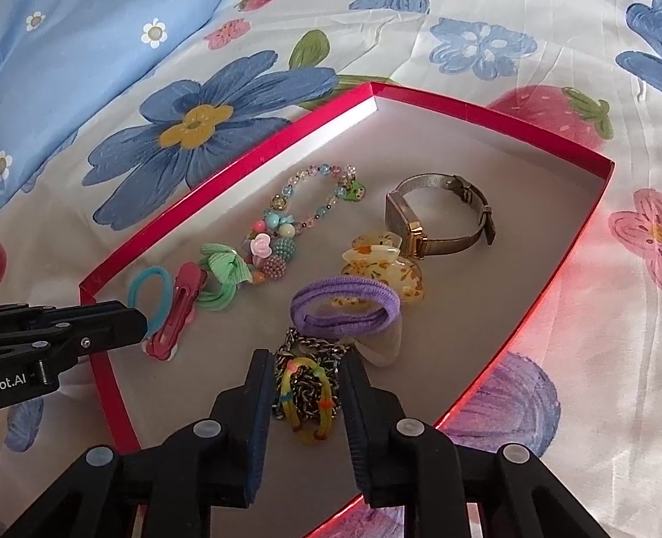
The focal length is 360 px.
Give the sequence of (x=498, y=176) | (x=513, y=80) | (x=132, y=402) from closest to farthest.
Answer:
1. (x=132, y=402)
2. (x=498, y=176)
3. (x=513, y=80)

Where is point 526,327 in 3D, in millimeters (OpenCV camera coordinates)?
(90, 26, 146)

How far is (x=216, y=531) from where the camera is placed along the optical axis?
114 mm

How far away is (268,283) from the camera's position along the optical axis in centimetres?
19.8

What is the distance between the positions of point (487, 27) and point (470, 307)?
1.030ft

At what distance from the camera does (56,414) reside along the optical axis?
14.2 cm

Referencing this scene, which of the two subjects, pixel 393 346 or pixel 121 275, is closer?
pixel 393 346

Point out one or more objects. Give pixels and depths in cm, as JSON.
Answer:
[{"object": "watch", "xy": [437, 218], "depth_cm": 19.6}]

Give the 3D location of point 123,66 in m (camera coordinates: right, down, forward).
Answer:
(-0.315, -0.319, 0.423)

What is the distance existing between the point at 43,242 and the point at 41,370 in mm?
265

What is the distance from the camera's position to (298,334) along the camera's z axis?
166 mm

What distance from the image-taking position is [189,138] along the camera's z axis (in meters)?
0.32

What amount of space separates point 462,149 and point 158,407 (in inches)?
9.69

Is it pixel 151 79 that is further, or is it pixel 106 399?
pixel 151 79

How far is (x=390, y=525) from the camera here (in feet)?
0.35

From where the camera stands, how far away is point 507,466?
6.4cm

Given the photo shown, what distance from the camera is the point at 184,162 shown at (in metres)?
0.30

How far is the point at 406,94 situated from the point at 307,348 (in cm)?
22.0
